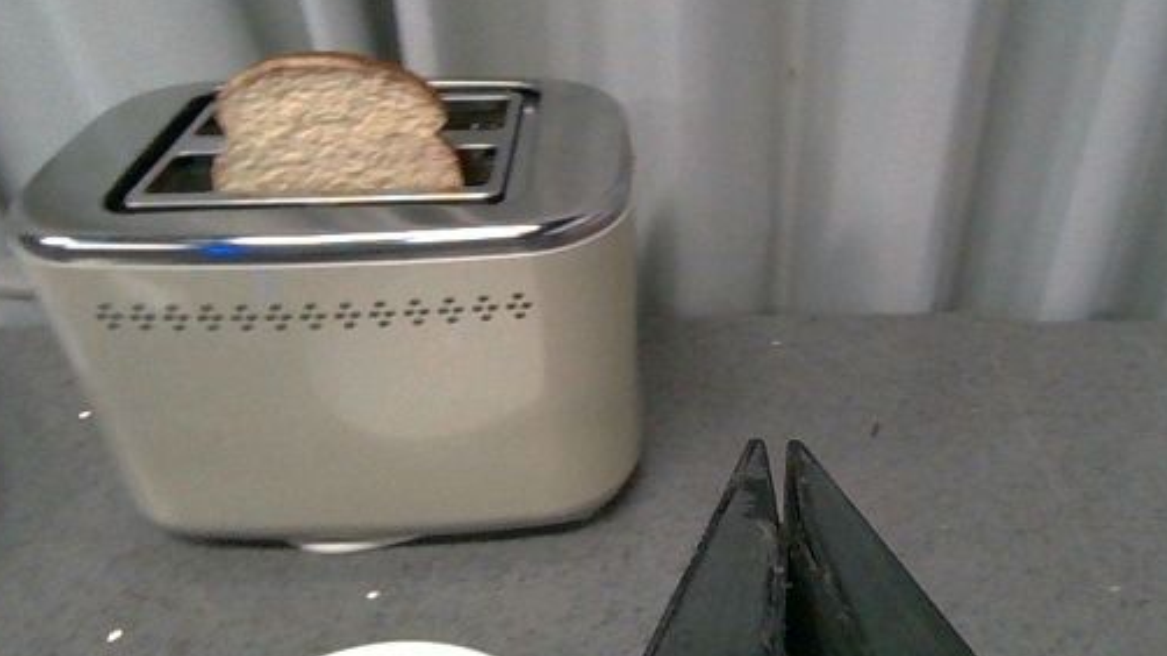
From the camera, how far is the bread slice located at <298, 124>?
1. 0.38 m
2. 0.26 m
1. 0.38 m

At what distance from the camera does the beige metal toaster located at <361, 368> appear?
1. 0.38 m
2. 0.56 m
1. 0.38 m

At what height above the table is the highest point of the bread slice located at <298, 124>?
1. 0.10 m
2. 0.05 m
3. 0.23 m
3. 0.23 m

